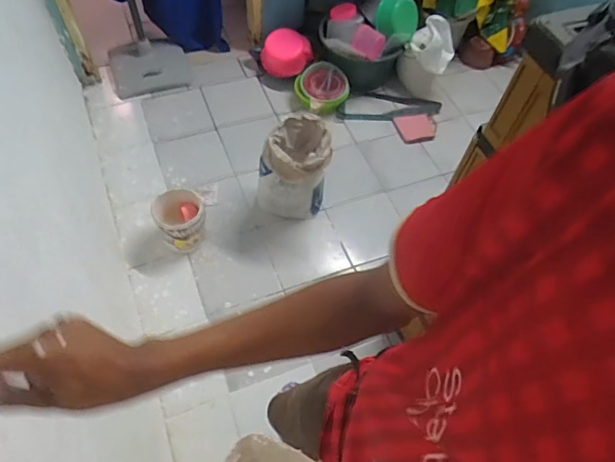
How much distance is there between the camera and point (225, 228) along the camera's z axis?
184.2 centimetres

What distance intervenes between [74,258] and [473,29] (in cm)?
227.6

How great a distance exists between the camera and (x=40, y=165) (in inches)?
69.91

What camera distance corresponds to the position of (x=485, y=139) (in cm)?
94.0

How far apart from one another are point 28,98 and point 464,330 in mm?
1972

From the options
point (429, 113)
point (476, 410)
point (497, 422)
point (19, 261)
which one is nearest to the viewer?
point (497, 422)

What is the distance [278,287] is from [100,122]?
107.0 cm

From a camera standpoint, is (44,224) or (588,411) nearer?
(588,411)

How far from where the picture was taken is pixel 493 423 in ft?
0.900

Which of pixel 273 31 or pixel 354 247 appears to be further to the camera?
pixel 273 31

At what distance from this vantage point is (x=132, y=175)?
2.004 meters

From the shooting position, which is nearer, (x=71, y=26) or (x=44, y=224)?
(x=44, y=224)

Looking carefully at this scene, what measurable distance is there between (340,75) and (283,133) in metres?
0.726

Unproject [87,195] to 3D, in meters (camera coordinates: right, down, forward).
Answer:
(-0.875, -0.139, 1.848)

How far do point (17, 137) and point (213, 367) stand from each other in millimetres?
1725

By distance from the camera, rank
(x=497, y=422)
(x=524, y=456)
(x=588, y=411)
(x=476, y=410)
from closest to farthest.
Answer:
1. (x=588, y=411)
2. (x=524, y=456)
3. (x=497, y=422)
4. (x=476, y=410)

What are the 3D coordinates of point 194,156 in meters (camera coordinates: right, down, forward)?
(-0.513, -0.336, 2.108)

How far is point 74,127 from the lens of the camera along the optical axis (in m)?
1.931

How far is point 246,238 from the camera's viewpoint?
1862 mm

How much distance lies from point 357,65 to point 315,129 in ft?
2.498

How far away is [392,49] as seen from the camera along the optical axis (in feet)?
7.266

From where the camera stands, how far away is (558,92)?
2.142 feet

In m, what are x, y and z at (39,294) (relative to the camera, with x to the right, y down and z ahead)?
(-0.893, 0.211, 1.551)
